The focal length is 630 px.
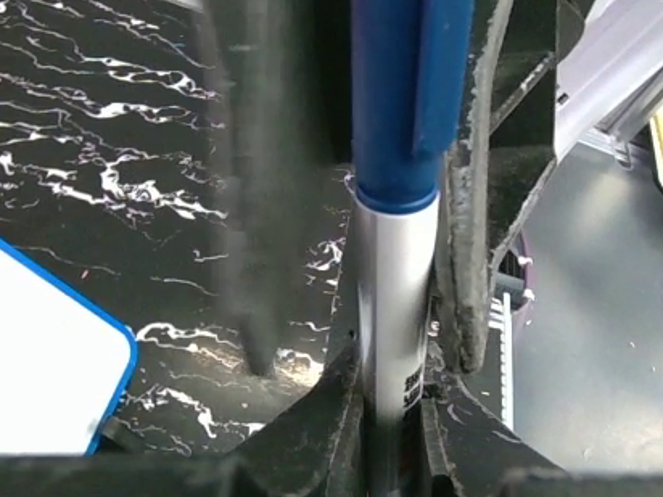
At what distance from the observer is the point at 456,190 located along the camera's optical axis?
88 mm

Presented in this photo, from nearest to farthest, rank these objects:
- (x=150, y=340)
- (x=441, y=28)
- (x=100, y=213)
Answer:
(x=441, y=28) < (x=150, y=340) < (x=100, y=213)

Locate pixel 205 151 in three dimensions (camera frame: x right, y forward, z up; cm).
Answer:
(-11.5, 60.2, 8.9)

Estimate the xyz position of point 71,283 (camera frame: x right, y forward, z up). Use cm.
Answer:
(-19.4, 49.1, -2.7)

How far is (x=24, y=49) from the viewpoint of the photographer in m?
0.61

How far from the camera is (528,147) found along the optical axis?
14.6 cm

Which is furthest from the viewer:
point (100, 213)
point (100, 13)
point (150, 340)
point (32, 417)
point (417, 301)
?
point (100, 13)

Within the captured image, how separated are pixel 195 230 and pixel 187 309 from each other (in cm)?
7.7

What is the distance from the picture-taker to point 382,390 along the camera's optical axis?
0.10 meters

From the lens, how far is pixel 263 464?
0.08m

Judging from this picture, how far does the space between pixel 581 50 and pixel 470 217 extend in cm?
40.0

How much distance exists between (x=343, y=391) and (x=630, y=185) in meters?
0.77

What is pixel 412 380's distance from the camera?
0.340ft

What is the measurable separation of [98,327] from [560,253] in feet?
1.53

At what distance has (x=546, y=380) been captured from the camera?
0.56 metres

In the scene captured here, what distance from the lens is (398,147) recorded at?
0.08 meters

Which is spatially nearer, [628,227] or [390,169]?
[390,169]

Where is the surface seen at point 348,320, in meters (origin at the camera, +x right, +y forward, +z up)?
(0.015, 0.542, -0.063)

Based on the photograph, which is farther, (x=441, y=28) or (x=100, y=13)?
(x=100, y=13)

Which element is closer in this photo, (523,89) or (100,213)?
(523,89)

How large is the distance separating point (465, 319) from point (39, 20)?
0.66 metres

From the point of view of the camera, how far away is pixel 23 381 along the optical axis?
1.260 feet

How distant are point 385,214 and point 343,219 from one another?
20.58 inches
